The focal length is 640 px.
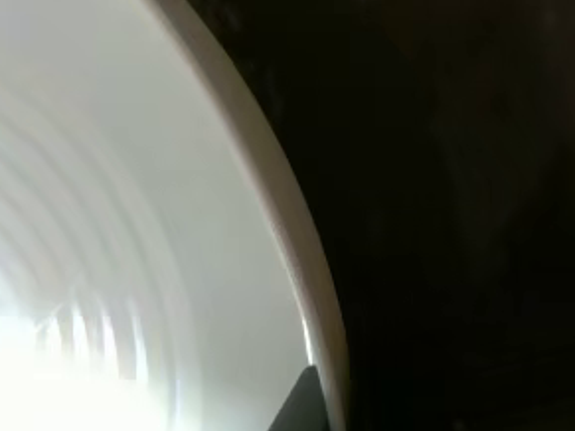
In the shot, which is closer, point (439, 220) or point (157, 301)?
point (439, 220)

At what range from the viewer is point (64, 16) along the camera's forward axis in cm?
10.3

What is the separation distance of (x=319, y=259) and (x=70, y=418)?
0.074m

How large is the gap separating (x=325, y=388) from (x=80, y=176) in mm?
58

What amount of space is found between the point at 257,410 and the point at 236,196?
0.121ft

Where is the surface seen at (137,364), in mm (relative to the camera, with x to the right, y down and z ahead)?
(-27, 27, 121)

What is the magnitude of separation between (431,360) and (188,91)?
0.052m

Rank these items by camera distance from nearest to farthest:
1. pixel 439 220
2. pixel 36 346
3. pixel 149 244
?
pixel 439 220, pixel 149 244, pixel 36 346

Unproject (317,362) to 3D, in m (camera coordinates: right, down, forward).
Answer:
(0.004, 0.020, 0.088)

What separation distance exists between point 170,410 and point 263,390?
2.3 cm

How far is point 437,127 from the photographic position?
0.079 m

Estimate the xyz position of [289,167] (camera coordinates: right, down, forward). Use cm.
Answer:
(0.0, -0.7, 9.3)

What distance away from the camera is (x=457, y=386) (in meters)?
0.089

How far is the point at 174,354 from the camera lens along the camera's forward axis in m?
0.116

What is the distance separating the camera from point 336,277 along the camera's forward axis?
9.5 cm

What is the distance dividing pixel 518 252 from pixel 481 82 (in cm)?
2.1

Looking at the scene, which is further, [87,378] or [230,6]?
[87,378]

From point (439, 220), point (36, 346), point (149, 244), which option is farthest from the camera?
point (36, 346)

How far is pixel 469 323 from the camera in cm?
8.4

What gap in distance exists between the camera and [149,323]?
0.383ft

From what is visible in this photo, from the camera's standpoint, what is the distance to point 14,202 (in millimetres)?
125

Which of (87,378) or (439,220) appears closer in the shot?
(439,220)

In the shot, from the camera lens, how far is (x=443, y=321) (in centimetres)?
8.7
